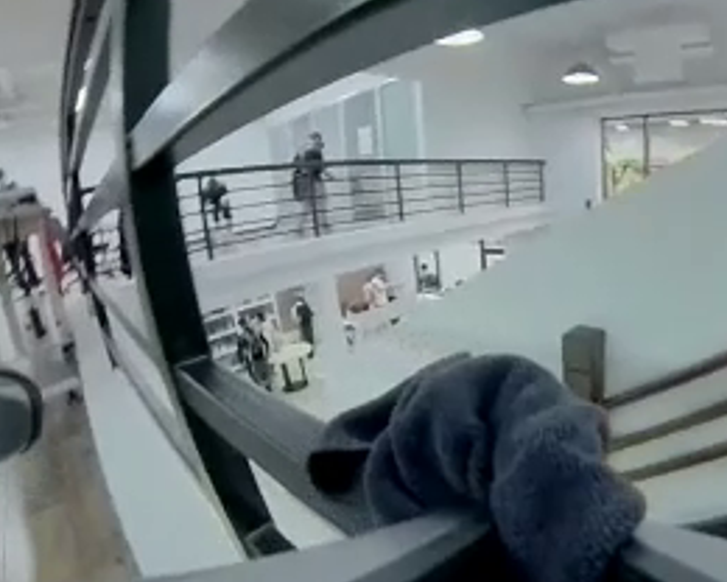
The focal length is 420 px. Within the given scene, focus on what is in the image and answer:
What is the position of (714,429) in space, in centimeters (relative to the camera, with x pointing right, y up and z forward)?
(124.2, -52.8, 113.7)

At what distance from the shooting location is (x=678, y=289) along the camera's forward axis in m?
1.201

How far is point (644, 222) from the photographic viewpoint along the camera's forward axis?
1.274 metres

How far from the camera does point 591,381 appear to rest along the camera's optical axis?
1481 millimetres

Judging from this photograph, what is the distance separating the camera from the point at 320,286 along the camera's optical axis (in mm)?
5131

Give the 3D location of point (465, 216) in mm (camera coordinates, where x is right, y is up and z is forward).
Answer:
(1483, 1137, 6302)

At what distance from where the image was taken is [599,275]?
1.464 m

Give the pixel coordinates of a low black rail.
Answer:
[230,412]

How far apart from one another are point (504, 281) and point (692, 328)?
2.862 ft

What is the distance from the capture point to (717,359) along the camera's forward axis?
3.601 feet

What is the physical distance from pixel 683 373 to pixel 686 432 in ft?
0.847

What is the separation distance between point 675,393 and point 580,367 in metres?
0.395

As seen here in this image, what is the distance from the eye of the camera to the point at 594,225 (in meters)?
1.444

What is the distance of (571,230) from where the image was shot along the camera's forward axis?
1.532 metres

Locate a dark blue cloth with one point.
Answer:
(513,457)
